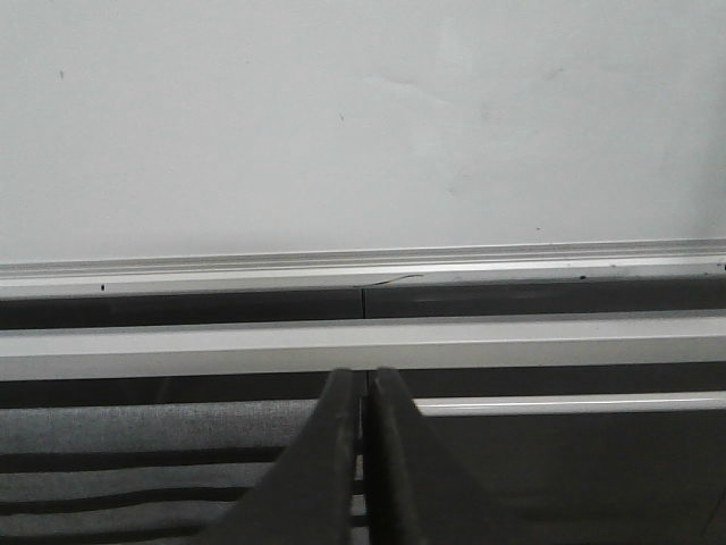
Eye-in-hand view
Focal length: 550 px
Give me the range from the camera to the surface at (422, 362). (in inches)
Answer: roughly 11 in
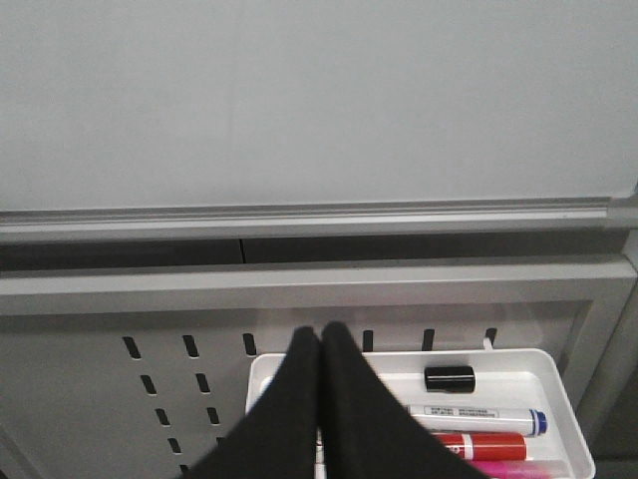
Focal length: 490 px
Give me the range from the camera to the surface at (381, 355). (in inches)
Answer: roughly 14 in
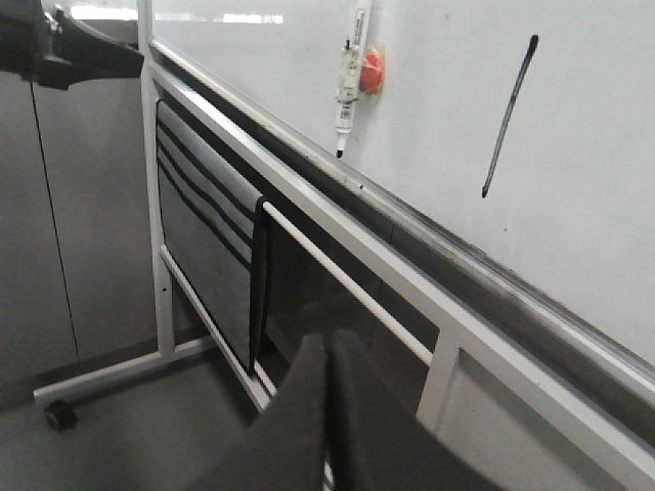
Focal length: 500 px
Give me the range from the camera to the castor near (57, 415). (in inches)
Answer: roughly 43 in
